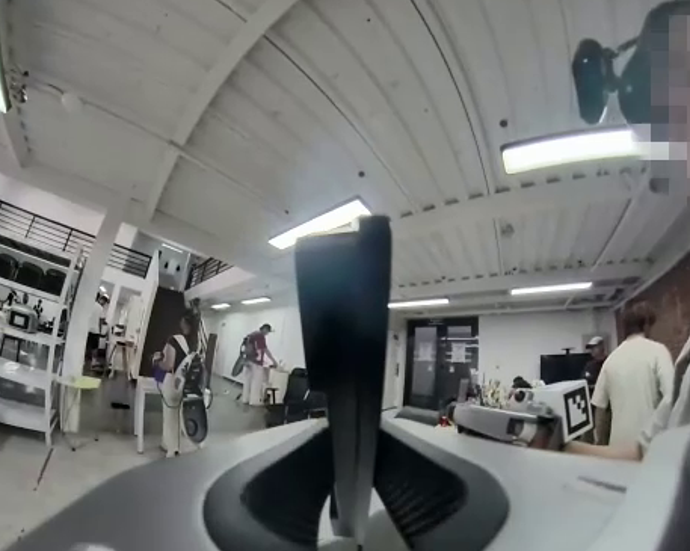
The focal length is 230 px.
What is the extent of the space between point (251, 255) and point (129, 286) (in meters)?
5.81

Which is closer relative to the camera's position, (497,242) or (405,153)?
(405,153)

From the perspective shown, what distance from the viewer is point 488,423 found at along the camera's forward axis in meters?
0.19

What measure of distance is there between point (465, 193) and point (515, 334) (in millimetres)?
4088

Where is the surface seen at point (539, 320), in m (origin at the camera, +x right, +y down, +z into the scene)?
(4.309, 0.856, 4.076)

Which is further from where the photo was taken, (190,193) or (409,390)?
(409,390)

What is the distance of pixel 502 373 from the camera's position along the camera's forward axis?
164.63 inches

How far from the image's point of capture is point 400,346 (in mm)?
5427

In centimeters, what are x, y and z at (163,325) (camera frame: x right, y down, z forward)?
(-573.1, 140.2, 592.1)

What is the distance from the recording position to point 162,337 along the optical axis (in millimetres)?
5674

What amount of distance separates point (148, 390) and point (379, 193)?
3.09 m

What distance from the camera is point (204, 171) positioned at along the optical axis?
1.99 metres

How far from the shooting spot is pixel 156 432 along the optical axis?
6.518ft

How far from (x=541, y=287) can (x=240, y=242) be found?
14.994ft

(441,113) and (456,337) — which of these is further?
(456,337)

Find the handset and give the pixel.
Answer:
(345, 366)

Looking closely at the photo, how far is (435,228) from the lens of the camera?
88.15 inches

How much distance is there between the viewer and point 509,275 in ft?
10.76
